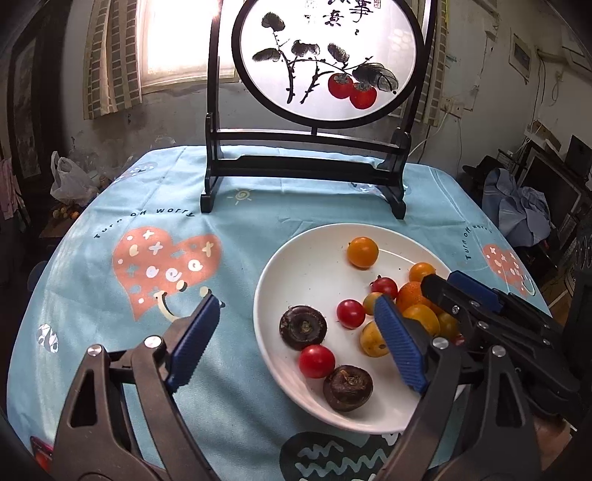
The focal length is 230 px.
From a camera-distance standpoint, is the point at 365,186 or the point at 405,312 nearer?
the point at 405,312

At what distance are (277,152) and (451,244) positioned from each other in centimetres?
39.0

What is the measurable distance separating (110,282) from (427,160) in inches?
51.06

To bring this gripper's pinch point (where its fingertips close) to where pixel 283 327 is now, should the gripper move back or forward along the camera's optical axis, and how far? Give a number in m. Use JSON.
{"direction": "forward", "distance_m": 0.064}

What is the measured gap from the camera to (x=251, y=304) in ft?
0.755

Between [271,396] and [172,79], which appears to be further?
[172,79]

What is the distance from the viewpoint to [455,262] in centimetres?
30.1

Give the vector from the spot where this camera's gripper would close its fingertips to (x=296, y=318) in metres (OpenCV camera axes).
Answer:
(0.000, 0.042, 0.068)

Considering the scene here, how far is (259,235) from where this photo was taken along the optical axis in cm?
30.6

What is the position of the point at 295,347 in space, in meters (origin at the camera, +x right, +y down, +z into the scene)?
(0.000, 0.102, 0.188)

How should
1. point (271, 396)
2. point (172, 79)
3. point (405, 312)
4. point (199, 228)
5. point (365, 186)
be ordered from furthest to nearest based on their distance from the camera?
point (172, 79), point (365, 186), point (199, 228), point (405, 312), point (271, 396)

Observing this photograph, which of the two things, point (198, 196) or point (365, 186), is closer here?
point (198, 196)

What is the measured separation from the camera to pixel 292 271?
0.253 meters

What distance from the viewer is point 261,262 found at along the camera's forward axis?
276mm

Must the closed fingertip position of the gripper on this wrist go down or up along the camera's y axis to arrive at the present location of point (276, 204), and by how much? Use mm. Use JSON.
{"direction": "up", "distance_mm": 83}

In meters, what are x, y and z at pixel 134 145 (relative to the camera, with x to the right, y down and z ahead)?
(-0.806, -0.448, 0.863)

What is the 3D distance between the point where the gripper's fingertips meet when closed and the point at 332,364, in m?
0.086

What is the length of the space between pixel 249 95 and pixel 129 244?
2.719ft

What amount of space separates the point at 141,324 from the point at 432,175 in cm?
71.1

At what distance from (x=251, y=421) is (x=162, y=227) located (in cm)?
27.4

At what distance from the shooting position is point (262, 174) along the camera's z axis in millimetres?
391

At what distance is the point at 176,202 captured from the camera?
34.9 centimetres

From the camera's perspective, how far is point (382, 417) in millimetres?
138

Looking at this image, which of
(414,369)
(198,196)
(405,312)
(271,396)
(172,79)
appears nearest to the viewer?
(414,369)

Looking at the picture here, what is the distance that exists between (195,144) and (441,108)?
1.220 meters

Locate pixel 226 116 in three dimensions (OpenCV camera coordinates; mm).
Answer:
(-305, -516, 868)

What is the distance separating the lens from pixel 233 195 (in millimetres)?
379
